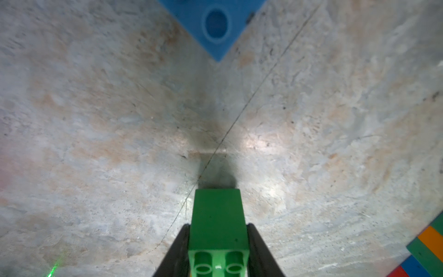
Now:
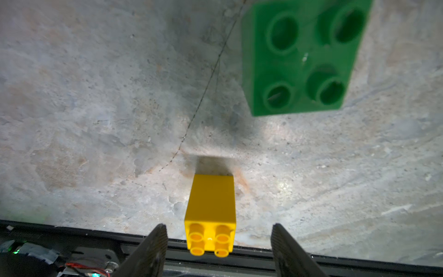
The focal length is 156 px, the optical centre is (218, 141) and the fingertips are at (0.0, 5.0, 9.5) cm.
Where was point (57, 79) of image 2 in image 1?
[68, 210]
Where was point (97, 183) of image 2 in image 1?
[95, 262]
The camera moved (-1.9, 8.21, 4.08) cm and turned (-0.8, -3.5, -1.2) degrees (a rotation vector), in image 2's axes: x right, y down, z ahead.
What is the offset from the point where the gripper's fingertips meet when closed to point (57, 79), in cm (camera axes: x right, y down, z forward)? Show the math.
In image 1: (68, 210)
Lens distortion: small
Without the rotation = (68, 210) rotated by (0.8, 3.5, 1.2) degrees = (85, 201)
Parallax in y = 201 - 79 = 122 px
Pixels from centre = 201 - 141 = 60 px
Depth = (focal length × move down - pixels from centre × move ahead) / parallax = (156 × 8.21 - 60 × 4.08) / 122 = (1280.76 - 244.8) / 122 = 1035.96 / 122 = 8.5 cm
Right of the camera ≈ -8.9 cm
Down from the camera ≈ -3.2 cm
Offset = (right, down, depth) - fingertips = (-8.9, -3.2, 8.5) - (0.0, 5.0, 9.5) = (-8.9, -8.2, -1.0) cm
Would closing now pinch that exact spot? no
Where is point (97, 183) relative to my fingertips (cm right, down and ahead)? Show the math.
In image 1: (95, 262)
Lens distortion: small, but non-square pixels can throw off triangulation
Estimated depth ≈ 13.4 cm
Right of the camera ≈ -10.4 cm
Down from the camera ≈ 3.4 cm
Offset = (right, down, depth) - fingertips = (-10.4, 3.4, 13.4) - (0.0, 5.0, 9.5) = (-10.4, -1.6, 3.9) cm
Would closing now pinch that exact spot? no
